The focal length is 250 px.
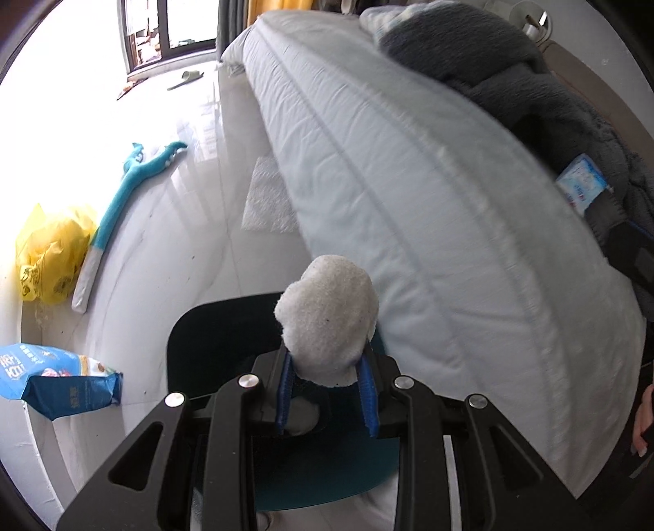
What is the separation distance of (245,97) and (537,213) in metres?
1.201

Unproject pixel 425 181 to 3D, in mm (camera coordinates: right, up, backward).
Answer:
(73, 65, -167)

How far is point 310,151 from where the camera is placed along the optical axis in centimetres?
28.6

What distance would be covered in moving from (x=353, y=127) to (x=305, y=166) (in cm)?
10.3

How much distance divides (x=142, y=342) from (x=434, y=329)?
1.878ft

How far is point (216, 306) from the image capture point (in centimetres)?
23.3

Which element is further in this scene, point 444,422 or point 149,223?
point 149,223

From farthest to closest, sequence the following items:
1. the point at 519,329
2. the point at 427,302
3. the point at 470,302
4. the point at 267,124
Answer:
1. the point at 267,124
2. the point at 427,302
3. the point at 470,302
4. the point at 519,329

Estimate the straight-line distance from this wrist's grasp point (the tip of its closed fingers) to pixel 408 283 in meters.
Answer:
0.089

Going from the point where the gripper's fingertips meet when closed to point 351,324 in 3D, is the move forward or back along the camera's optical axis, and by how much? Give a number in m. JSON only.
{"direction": "back", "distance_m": 0.031}

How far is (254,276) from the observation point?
0.553 meters

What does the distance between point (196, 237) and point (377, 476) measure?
2.016ft

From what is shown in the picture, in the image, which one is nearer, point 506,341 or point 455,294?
point 506,341

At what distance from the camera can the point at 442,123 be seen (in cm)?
17.3

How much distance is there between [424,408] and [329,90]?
31.7 centimetres

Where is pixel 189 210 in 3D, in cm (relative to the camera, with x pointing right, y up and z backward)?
(-37.4, 16.5, -60.4)

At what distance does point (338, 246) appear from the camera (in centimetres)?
27.6

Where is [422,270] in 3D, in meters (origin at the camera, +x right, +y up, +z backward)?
(0.070, 0.000, -0.175)

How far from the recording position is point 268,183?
677 millimetres

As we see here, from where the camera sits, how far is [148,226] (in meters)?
0.562

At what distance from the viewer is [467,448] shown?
0.166 feet

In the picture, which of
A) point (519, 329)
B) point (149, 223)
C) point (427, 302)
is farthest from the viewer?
point (149, 223)

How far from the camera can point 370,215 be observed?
0.214 metres

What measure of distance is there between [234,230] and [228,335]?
41.1 cm

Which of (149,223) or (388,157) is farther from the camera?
(149,223)

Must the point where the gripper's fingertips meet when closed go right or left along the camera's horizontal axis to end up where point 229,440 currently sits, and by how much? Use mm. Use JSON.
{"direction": "left", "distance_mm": 24}

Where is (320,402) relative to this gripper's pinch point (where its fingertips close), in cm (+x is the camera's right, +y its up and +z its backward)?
(-1.0, -21.7, -30.5)
